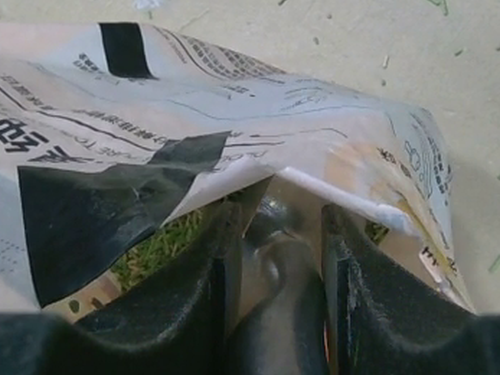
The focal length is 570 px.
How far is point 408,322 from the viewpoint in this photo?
0.244 ft

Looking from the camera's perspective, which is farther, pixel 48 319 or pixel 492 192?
pixel 492 192

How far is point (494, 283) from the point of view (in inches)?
10.53

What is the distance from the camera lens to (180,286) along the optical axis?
0.304ft

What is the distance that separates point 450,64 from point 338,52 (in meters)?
0.060

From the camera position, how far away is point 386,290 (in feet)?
0.292

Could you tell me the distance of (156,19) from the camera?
1.140 ft

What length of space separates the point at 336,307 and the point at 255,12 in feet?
0.803

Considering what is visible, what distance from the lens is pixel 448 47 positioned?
0.918 feet

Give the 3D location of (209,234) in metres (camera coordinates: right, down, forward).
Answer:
(-0.008, 0.010, 0.121)

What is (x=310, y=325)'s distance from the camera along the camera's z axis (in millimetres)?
114

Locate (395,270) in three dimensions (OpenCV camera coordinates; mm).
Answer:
(25, 14, 98)

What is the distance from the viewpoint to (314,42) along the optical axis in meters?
0.308

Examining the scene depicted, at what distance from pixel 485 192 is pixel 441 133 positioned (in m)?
0.036

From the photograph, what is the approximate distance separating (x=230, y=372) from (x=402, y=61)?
225 millimetres

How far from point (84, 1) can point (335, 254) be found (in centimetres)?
31.5

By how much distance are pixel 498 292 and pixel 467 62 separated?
0.114m

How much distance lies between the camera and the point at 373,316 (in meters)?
0.077

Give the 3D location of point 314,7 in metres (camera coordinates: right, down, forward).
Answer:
(0.036, -0.100, 0.309)
